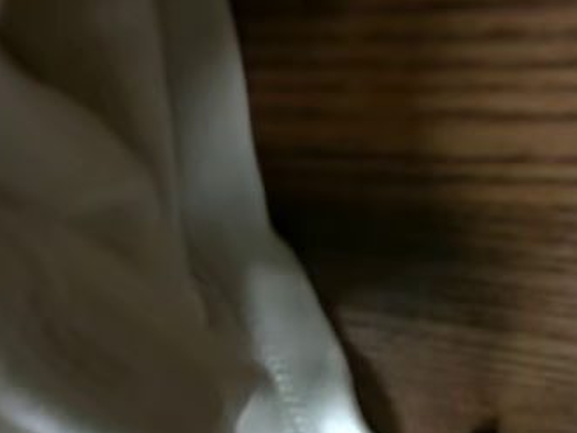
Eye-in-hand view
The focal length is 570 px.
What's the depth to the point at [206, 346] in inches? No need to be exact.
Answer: ~3 inches.
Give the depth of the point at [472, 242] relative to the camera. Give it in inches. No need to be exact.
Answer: ~3 inches.
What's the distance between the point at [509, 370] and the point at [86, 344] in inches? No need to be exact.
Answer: ~2 inches.
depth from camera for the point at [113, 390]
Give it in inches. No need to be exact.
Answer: ~3 inches.
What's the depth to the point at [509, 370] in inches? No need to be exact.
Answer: ~3 inches.
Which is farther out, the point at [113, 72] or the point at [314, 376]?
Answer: The point at [314, 376].
